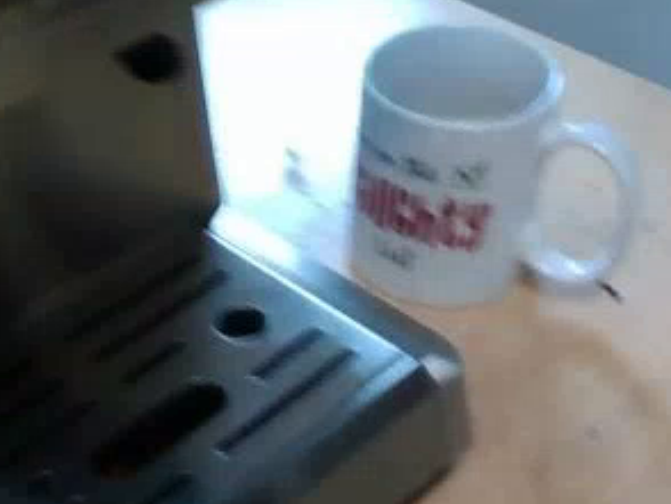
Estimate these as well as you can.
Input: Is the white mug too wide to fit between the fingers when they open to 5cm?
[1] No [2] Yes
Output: [2]
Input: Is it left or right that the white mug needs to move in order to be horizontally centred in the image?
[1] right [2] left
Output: [2]
